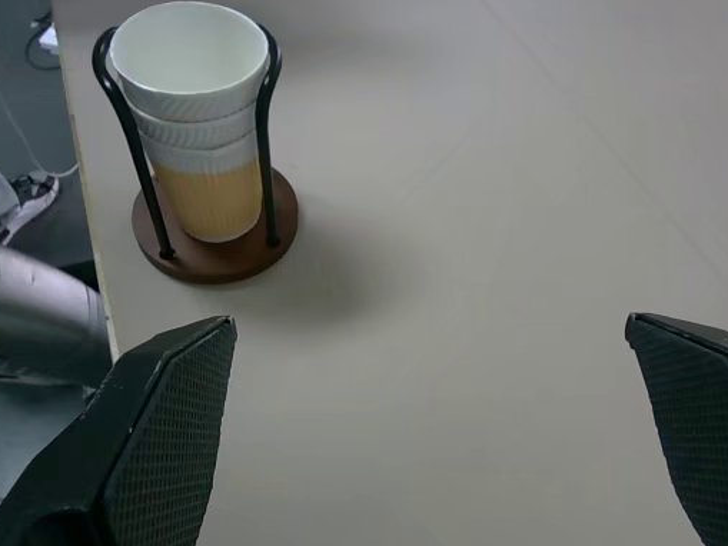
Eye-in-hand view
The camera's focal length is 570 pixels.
1. Depth reading at the spot at (x=70, y=83) in centimetres? Tell me briefly.
Roughly 43.8 cm.
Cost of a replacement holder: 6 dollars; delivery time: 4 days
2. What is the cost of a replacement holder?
6 dollars
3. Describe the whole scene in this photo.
A stack of white and tan cups sits in a holder with a round brown base and black uprights, near the left edge of a pale tabletop. Two dark, textured gripper fingers reach in from the lower left and right. Past the table's left edge are a silvery cylindrical object and some cables, and the rest of the tabletop is mostly empty.
4. Guess how far the spot at (x=677, y=392) is from the lens. Answer in centimetres. Tell me briefly.
Somewhere near 8.7 cm.
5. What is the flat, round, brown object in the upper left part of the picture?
The base of a cup holder
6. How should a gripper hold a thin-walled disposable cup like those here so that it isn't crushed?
Gently, with light pressure
7. How far from the camera would you say the spot at (x=688, y=252) is in centimetres? Tell me briefly.
Estimated at 41.1 cm.
8. Farther one, the paper cups @ (x=193, y=116) or the spot at (x=654, y=290)? Tell me briefly.
Probably the spot at (x=654, y=290).
